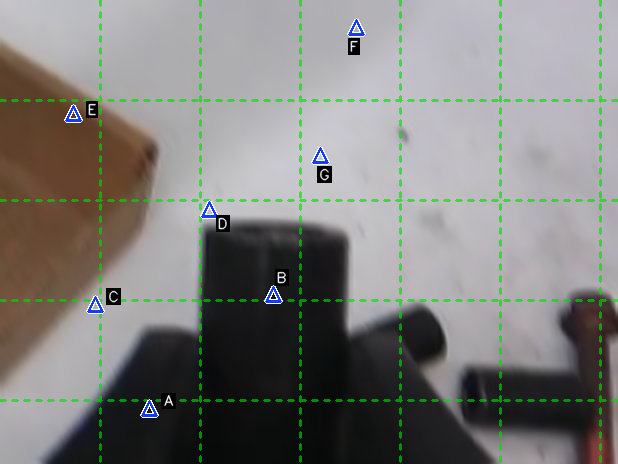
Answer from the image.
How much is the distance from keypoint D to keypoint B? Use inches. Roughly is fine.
Best guess: 9 in.
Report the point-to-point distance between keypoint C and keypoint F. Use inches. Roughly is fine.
Estimated: 7 in.
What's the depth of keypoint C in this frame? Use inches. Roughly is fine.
Maybe 12 in.
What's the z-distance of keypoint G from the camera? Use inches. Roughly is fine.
I'd say 14 in.
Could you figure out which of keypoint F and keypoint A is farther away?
My answer is keypoint F.
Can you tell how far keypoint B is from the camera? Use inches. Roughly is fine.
I'd estimate 4 in.
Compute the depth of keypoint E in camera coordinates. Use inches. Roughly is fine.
About 11 in.
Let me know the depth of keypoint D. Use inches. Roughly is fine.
Looks like 13 in.
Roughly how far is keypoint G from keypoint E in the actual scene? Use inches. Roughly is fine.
Just about 4 in.
